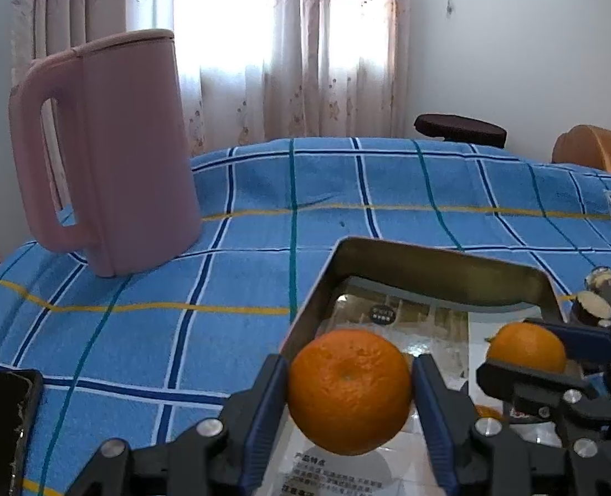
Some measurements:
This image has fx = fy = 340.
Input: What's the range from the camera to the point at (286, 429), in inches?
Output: 6.1 in
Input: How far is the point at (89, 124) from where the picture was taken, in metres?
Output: 0.223 m
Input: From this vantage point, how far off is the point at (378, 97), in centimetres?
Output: 198.0 cm
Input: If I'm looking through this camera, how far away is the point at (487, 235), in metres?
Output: 0.314 m
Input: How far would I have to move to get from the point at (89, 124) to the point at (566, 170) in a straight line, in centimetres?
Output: 56.1 cm
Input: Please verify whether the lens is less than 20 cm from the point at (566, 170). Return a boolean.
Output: false
